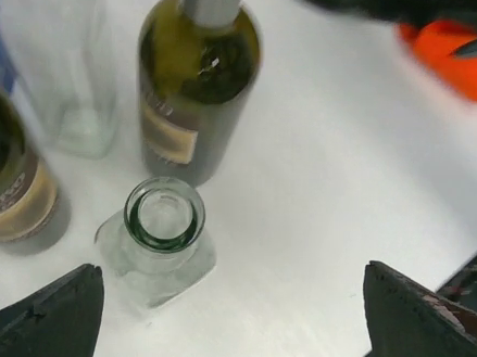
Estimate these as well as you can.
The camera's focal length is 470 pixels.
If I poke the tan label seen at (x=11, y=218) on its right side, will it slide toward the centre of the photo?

No

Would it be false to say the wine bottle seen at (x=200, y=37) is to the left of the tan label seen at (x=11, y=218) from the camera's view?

Yes

